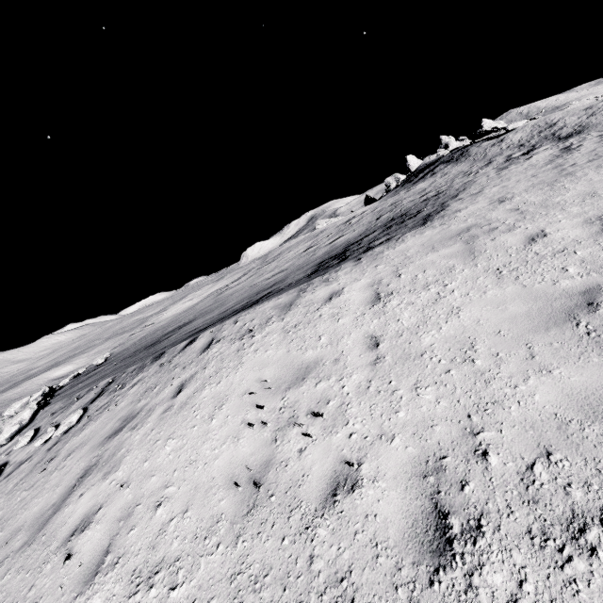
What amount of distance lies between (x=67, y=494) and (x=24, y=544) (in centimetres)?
76

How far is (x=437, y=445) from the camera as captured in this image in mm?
3260

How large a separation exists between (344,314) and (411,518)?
385 cm

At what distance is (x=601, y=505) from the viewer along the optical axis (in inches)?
91.3

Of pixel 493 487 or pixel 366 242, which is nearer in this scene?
pixel 493 487

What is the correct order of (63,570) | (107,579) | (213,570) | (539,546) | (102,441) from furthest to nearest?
(102,441) > (63,570) > (107,579) > (213,570) > (539,546)

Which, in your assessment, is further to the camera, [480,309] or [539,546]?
[480,309]

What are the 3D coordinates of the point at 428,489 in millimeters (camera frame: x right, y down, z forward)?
(1235, 1831, 2938)

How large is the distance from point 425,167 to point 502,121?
38678mm

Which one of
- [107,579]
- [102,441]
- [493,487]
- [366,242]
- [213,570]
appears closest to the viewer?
[493,487]

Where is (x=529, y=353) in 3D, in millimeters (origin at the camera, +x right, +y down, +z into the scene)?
(2809, 643, 3707)

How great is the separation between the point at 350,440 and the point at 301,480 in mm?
743

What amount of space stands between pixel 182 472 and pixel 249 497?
131cm

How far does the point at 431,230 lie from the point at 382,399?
6.40 meters

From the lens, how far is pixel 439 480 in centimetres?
296

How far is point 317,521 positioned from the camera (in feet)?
10.3

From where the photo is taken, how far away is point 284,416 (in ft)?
15.0

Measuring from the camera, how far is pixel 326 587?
264cm

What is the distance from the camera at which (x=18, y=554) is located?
15.5 feet

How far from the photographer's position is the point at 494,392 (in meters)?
3.49

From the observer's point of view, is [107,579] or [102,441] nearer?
[107,579]

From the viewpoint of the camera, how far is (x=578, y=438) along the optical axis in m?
2.75

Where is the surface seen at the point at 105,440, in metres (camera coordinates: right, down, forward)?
(-4.02, 2.86, 6.21)
